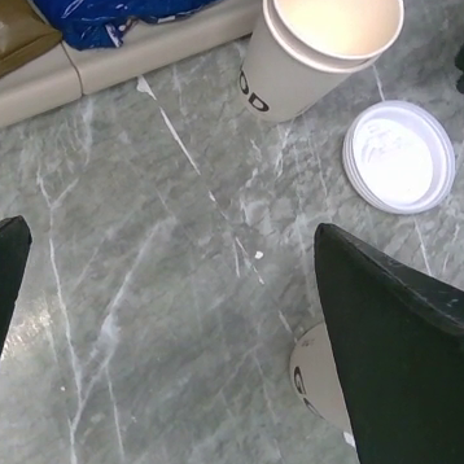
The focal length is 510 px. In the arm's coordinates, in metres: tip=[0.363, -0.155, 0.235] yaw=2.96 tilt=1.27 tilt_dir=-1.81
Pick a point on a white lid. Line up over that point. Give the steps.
White lid: at (399, 156)
Spot straight below the gripper: (123, 314)
Offset right in the image ≈ 0.216 m
Offset up in the image ≈ 0.129 m
Image right, in the arm's axes = (cos(yaw), sin(yaw)) = (cos(2.96), sin(2.96)) = (-0.984, 0.181)
Image up, in the arm's axes = (-sin(yaw), cos(yaw)) = (-0.181, -0.984)
Move = offset right × image right + offset up × image up = 0.216 × (-0.984, 0.181) + 0.129 × (-0.181, -0.984) = (-0.236, -0.088) m
Target = tip + move = (0.363, -0.155) + (-0.236, -0.088) = (0.127, -0.243) m
Distance to move = √((-0.236)² + (-0.088)²) = 0.252 m
Lined up before moving (within 0.02 m)? 0.252 ≥ 0.02, so no
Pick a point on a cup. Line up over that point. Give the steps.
Cup: at (333, 4)
Spot straight below the gripper: (123, 314)
Offset right in the image ≈ 0.122 m
Offset up in the image ≈ 0.191 m
Image right, in the arm's axes = (cos(yaw), sin(yaw)) = (cos(2.96), sin(2.96)) = (-0.984, 0.181)
Image up, in the arm's axes = (-sin(yaw), cos(yaw)) = (-0.181, -0.984)
Move = offset right × image right + offset up × image up = 0.122 × (-0.984, 0.181) + 0.191 × (-0.181, -0.984) = (-0.155, -0.166) m
Target = tip + move = (0.363, -0.155) + (-0.155, -0.166) = (0.208, -0.321) m
Distance to move = √((-0.155)² + (-0.166)²) = 0.227 m
Lined up before moving (within 0.02 m)? 0.227 ≥ 0.02, so no
